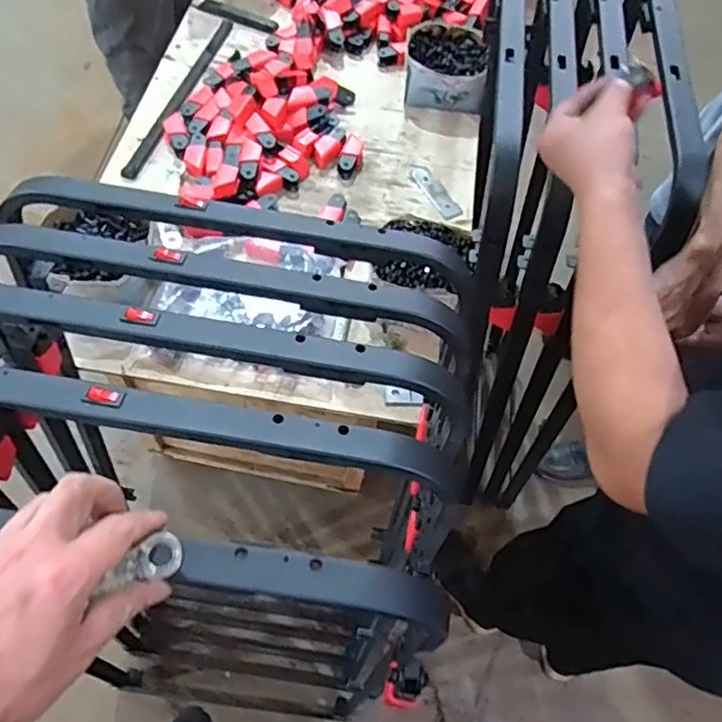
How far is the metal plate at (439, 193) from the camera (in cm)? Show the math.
Edges: (414, 167), (457, 218)
Physical size: about 11.5 cm
Apparent size = sqrt((457 - 414)^2 + (218 - 167)^2) = 67 px
Focal length: about 610 px
Depth = focal length * physical size / apparent size = 610 * 11.5 / 67 = 104.7 cm
